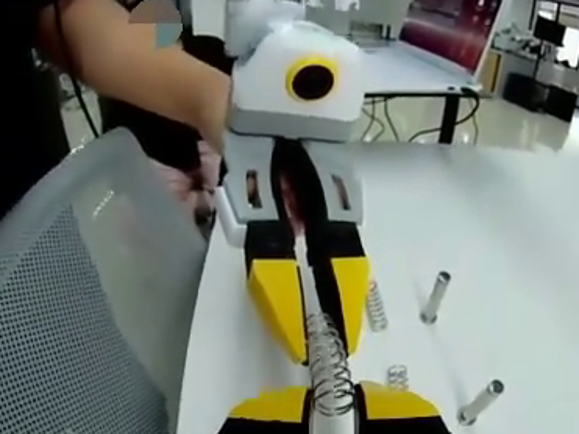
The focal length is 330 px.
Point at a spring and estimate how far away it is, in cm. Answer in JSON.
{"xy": [328, 356], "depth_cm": 13.3}
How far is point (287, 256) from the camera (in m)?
0.16
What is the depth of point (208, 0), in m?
4.26
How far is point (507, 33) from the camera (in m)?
4.14
